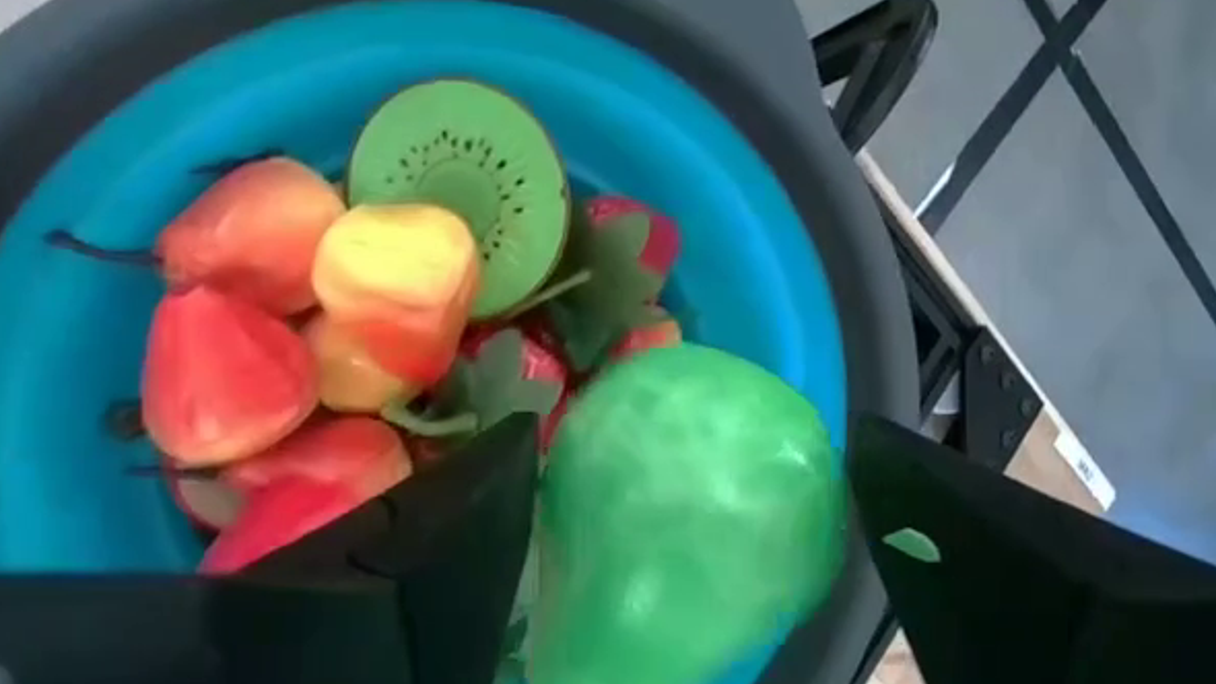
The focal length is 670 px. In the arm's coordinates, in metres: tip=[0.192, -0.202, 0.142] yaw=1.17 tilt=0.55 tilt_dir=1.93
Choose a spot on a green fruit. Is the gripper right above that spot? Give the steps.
Green fruit: pixel (683, 509)
Spot straight below the gripper: (699, 440)
Error right in the image ≈ -0.010 m
Error up in the image ≈ -0.007 m
Image right, in the arm's axes = (cos(yaw), sin(yaw)) = (cos(1.17), sin(1.17)) = (0.390, 0.921)
Image up, in the arm's axes = (-sin(yaw), cos(yaw)) = (-0.921, 0.390)
Move = error right · image right + error up · image up = -0.010 · (0.390, 0.921) + (-0.007) · (-0.921, 0.390) = (0.003, -0.012) m
Goal = tip + move = (0.192, -0.202) + (0.003, -0.012) = (0.195, -0.214) m
Length of the move = √(0.003² + (-0.012)²) = 0.012 m
Lined up (within 0.02 m)? 0.012 < 0.02, so yes
